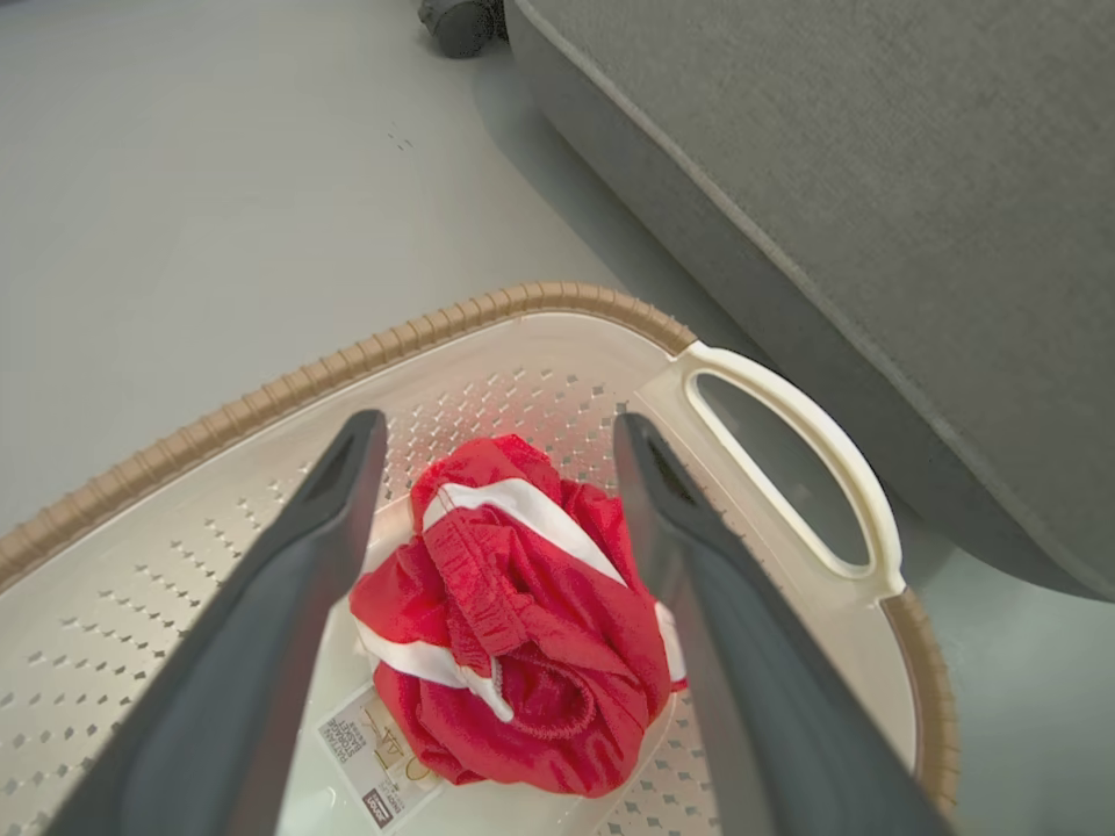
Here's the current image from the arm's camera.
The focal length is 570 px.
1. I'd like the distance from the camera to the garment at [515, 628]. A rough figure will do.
0.21 m, roughly.
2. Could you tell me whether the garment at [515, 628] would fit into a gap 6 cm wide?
No
